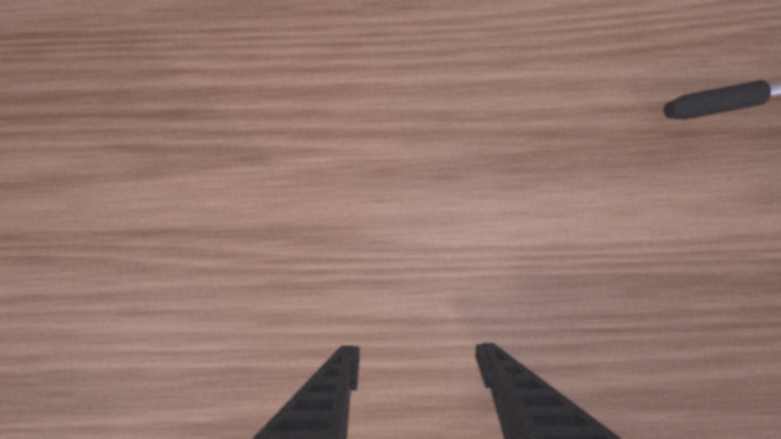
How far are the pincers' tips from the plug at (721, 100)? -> ~17.3 centimetres
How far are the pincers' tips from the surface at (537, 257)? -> ~8.0 centimetres
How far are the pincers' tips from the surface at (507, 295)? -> ~6.6 centimetres
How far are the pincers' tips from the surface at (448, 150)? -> ~9.7 centimetres
